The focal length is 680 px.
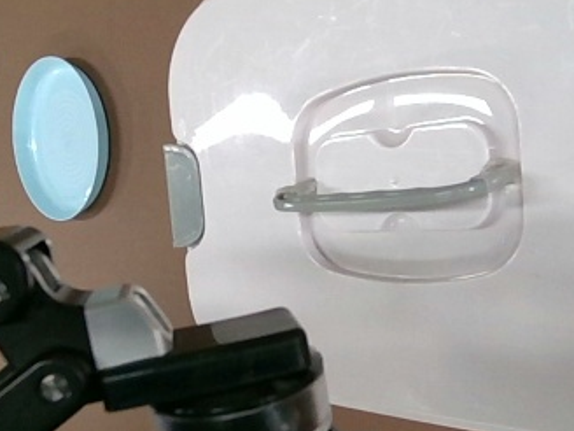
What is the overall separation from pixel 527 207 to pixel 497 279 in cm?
3.5

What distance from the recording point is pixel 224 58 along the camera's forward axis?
1.264 feet

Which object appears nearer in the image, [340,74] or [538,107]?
[538,107]

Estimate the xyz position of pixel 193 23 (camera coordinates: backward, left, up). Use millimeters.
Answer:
(-398, 54, 112)

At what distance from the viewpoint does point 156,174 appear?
69.3 cm

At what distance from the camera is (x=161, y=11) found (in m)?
0.661

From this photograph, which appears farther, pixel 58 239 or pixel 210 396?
pixel 58 239

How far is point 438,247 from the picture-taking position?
309 mm

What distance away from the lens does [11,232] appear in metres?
0.132

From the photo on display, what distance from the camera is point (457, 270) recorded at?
0.997 feet

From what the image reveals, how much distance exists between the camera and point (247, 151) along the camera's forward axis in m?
0.383

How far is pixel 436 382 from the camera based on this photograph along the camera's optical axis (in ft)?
1.040

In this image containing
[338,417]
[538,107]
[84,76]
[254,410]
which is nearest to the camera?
[254,410]

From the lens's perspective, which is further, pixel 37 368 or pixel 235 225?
pixel 235 225

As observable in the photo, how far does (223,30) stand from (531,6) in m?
0.178

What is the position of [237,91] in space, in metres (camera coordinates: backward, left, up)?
(-0.382, 0.028, 0.069)

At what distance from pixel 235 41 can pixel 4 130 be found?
618 millimetres

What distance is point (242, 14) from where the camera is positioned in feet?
1.225

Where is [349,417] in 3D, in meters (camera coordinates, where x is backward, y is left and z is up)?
(-0.546, -0.051, -0.164)

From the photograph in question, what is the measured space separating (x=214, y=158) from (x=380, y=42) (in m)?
0.128

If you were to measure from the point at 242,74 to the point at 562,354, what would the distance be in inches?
8.68

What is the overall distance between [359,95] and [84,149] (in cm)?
50.0

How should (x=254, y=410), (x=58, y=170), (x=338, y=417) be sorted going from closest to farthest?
(x=254, y=410)
(x=338, y=417)
(x=58, y=170)
